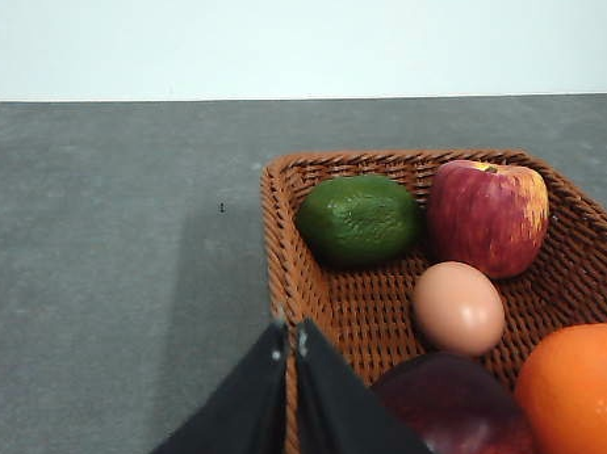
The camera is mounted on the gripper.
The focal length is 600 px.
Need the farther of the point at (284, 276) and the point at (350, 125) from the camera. point at (350, 125)
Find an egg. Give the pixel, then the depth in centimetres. (457, 307), 29.8 cm
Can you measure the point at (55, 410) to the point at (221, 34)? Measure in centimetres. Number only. 50.5
